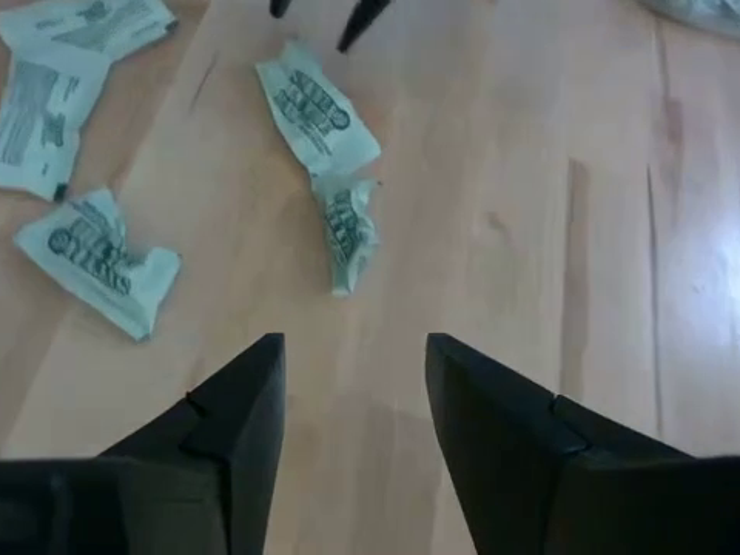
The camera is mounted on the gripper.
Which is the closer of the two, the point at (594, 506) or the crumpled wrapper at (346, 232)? The point at (594, 506).
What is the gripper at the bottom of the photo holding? nothing
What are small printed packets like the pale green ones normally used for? packaging small items or portions
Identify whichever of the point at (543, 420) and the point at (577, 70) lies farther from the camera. The point at (577, 70).
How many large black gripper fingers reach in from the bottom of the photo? There are two large black gripper fingers at the bottom.
